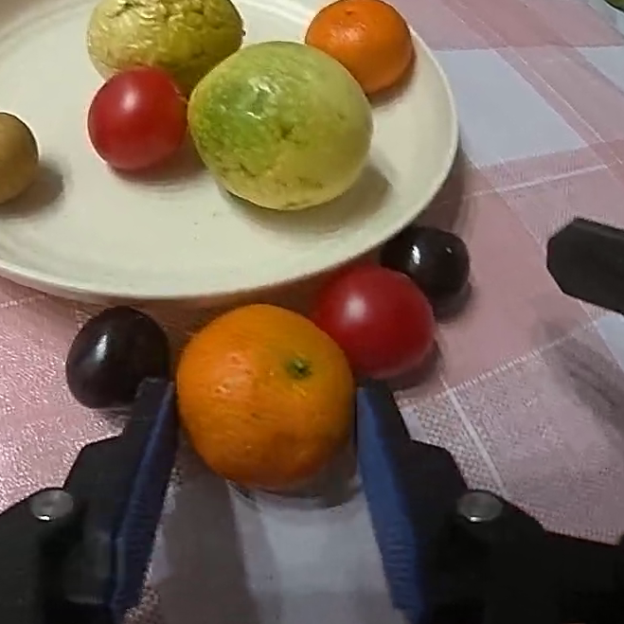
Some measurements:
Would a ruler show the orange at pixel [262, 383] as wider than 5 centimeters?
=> No.
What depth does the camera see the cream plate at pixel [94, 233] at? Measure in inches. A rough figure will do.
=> 7
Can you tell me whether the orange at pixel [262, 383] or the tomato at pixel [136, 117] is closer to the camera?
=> orange
